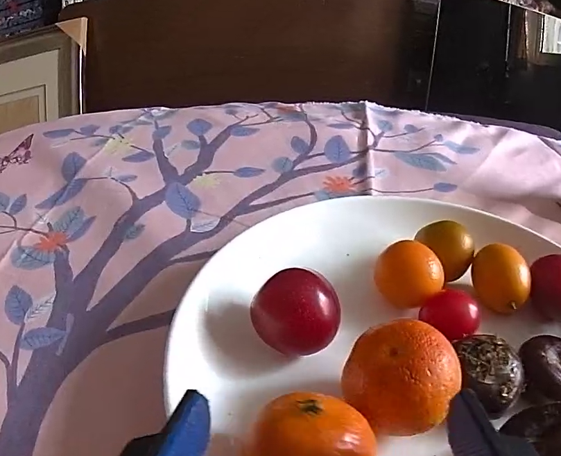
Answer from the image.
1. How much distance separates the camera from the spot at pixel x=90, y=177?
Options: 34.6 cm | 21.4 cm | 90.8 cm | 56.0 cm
34.6 cm
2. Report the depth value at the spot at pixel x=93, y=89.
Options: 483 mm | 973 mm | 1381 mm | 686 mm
973 mm
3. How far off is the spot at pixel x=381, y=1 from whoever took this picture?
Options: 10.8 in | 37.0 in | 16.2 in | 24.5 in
37.0 in
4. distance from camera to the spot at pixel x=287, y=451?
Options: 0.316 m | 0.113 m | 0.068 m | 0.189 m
0.113 m
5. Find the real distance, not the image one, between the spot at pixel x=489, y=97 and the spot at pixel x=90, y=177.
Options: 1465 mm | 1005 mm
1005 mm
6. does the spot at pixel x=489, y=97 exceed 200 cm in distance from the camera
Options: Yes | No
No
